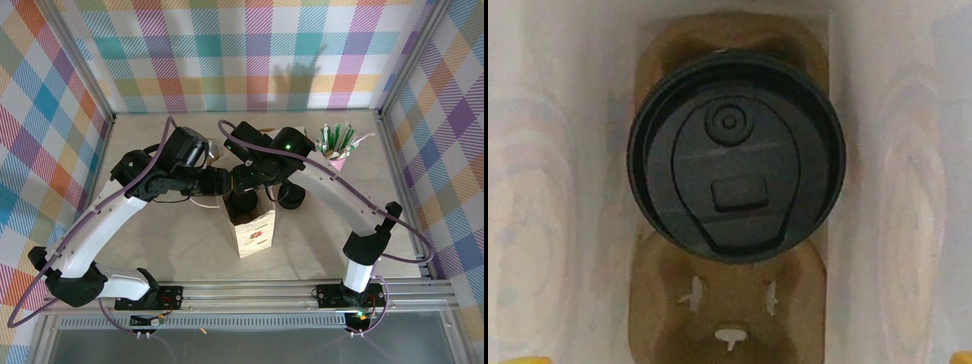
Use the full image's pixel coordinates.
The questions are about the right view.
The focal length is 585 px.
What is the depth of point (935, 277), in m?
0.149
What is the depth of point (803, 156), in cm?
22.4
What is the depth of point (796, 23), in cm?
32.3
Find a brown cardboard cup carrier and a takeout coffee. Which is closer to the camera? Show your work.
Brown cardboard cup carrier: at (729, 337), depth ≈ 35.7 cm
Takeout coffee: at (736, 155), depth ≈ 22.3 cm
Comparison: 22.3 < 35.7
Answer: takeout coffee
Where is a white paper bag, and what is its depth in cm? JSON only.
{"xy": [947, 33], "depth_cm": 13.6}
